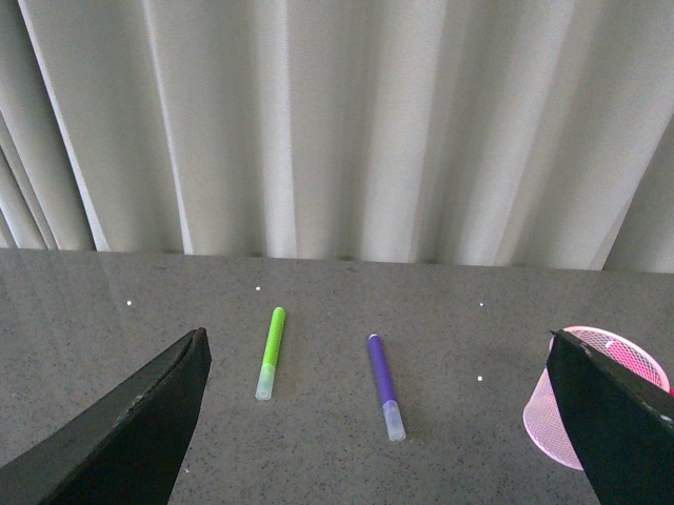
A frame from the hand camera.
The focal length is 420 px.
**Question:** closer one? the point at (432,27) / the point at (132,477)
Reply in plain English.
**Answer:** The point at (132,477) is in front.

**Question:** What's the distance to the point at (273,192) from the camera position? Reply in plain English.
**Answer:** The depth is 0.608 metres.

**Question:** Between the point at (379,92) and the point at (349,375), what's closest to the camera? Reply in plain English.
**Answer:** It looks like the point at (349,375) is nearer.

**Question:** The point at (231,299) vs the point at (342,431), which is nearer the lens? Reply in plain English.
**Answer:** That would be the point at (342,431).

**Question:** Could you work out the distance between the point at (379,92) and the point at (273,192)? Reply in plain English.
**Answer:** Estimated: 0.201 metres.

